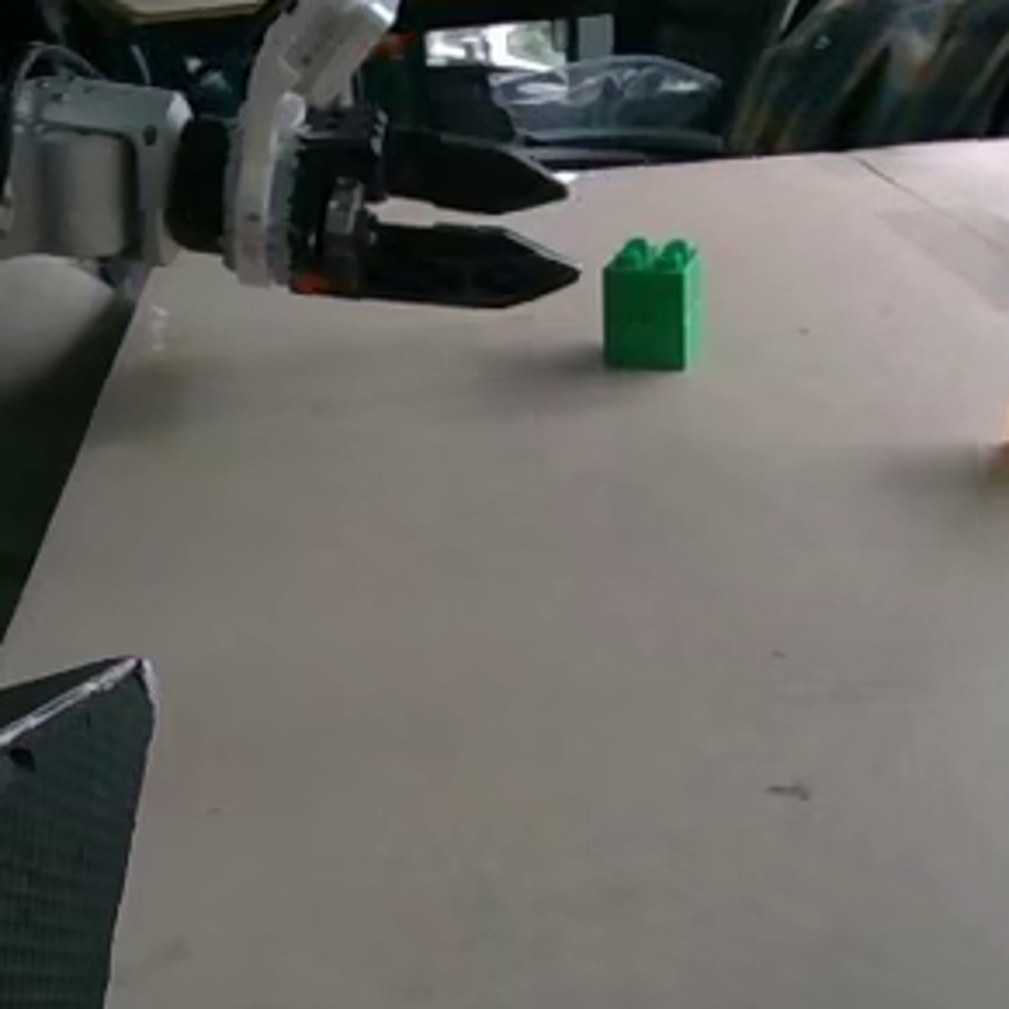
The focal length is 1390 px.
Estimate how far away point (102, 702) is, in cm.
9.3
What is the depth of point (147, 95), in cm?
47.8
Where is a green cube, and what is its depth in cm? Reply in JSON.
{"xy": [653, 286], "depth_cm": 48.4}
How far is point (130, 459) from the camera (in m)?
0.457
